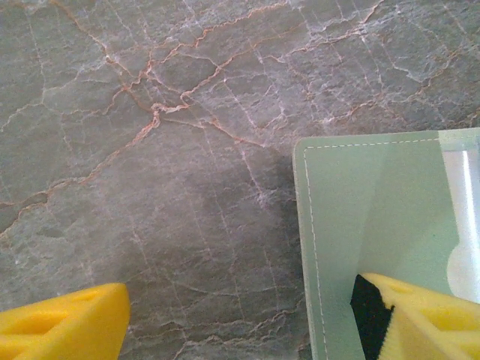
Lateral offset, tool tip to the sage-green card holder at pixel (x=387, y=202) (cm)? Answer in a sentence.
For the fingers to line up with the sage-green card holder at pixel (x=387, y=202), the hand should shift 5.3 cm right.
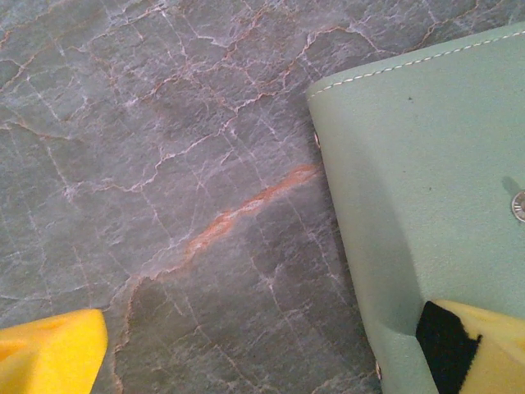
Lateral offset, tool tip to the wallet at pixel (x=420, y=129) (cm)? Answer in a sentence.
For the fingers to line up with the wallet at pixel (x=420, y=129), the hand should shift 4.4 cm right.
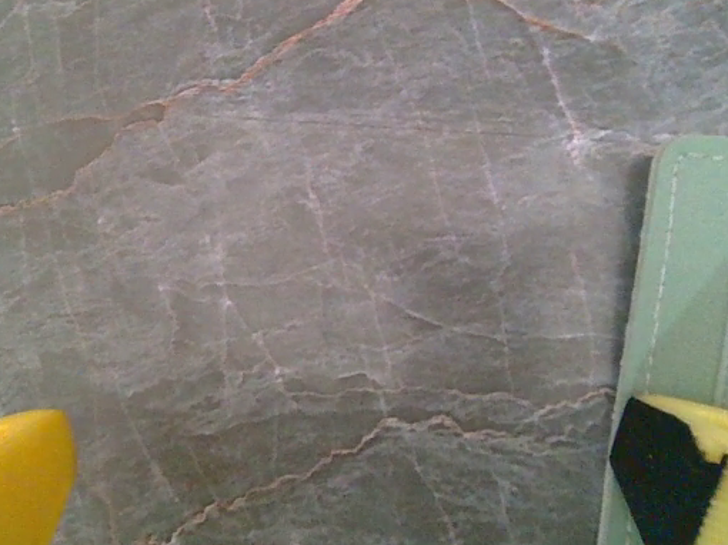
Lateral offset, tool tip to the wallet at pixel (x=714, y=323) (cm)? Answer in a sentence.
For the fingers to line up with the wallet at pixel (x=714, y=323), the hand should shift 6.1 cm right.
